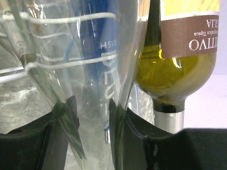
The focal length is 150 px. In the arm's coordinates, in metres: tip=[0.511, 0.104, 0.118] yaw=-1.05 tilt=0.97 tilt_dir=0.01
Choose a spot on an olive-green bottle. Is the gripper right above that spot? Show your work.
Olive-green bottle: pixel (174, 71)
Where the gripper would land: (57, 93)
Gap right in the image ≈ 0.036 m
Gap up in the image ≈ 0.031 m
Image right, in the arm's axes = (cos(yaw), sin(yaw)) = (cos(-1.05), sin(-1.05)) = (0.498, -0.867)
Image up, in the arm's axes = (-sin(yaw), cos(yaw)) = (0.867, 0.498)
Move = gap right × image right + gap up × image up = 0.036 × (0.498, -0.867) + 0.031 × (0.867, 0.498) = (0.045, -0.016) m
New position = tip + move = (0.511, 0.104) + (0.045, -0.016) = (0.556, 0.088) m
Distance to move = √(0.045² + (-0.016)²) = 0.048 m
Lined up (within 0.02 m)? 0.048 ≥ 0.02, so no
